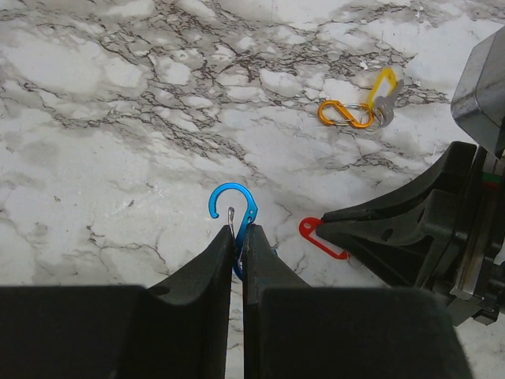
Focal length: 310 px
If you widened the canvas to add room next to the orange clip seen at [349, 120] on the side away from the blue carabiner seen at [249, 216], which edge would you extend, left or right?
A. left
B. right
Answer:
B
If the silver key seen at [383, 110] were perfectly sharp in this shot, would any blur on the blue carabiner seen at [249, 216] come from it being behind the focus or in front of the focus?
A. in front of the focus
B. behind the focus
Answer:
A
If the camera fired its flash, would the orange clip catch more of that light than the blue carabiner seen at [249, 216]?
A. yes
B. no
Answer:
B
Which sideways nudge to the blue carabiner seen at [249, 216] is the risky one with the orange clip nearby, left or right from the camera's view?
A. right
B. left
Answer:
A
